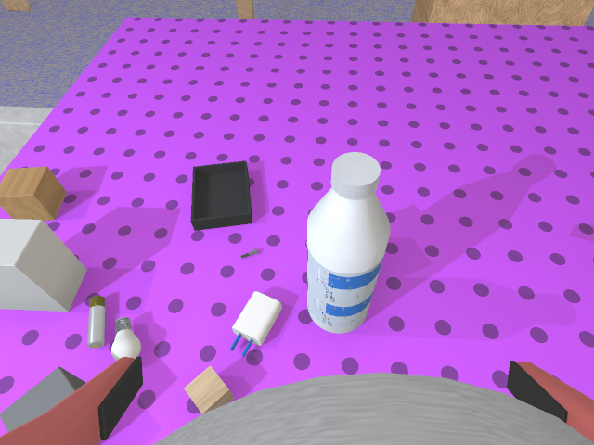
Please tell me the depth of the box located at x=36, y=268 as seen from the camera.
(A) 34.4cm (B) 83.2cm (C) 22.1cm (D) 53.5cm
A
If I'm looking through this camera, how far away is the bulb located at x=125, y=340?
(A) 34.5cm (B) 18.6cm
A
Compute the depth of the tray located at x=221, y=196 in camera coordinates.
(A) 12.0cm (B) 47.9cm (C) 6.0cm (D) 24.0cm
B
Kindly provide the distance between the battery located at x=96, y=322 and the cube located at x=208, y=391.
(A) 13.9cm (B) 28.9cm
A
